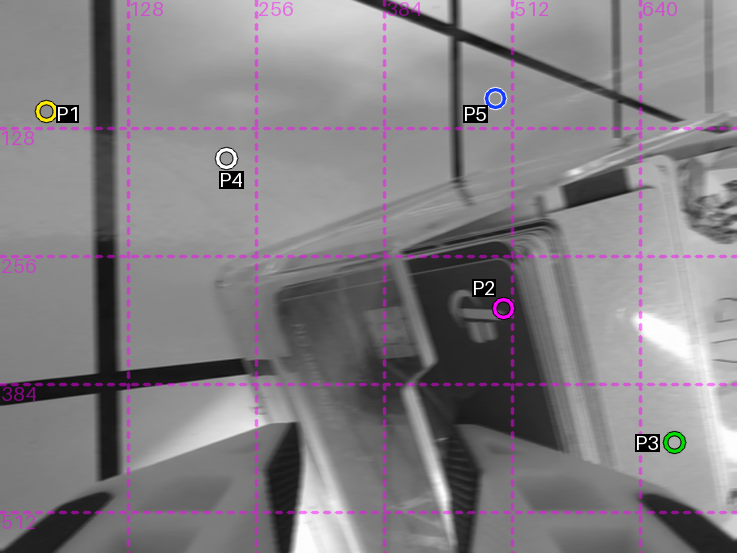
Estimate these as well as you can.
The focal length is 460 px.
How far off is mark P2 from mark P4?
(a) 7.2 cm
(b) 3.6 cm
a

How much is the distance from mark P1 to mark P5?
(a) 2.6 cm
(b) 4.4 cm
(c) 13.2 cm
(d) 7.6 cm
c

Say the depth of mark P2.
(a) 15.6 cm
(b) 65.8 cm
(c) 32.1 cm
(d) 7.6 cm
d

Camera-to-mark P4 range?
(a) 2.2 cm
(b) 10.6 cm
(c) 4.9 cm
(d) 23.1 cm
b

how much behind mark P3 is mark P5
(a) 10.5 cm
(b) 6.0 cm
b

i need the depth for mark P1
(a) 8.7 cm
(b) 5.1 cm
a

